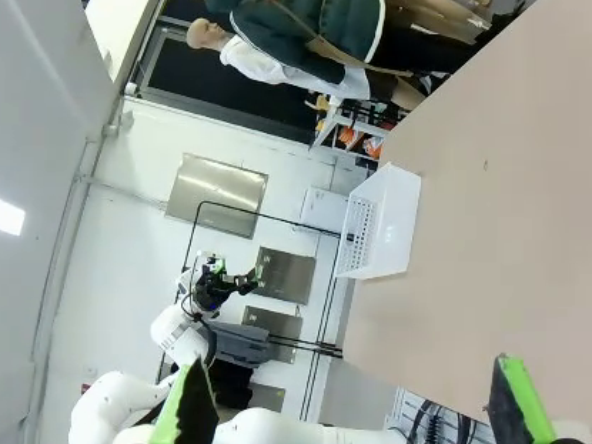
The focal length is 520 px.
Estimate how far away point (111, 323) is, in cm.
376.9
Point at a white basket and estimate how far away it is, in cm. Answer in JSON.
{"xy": [384, 243], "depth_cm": 97.1}
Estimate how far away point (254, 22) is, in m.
2.017
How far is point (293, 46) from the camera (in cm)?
211.8
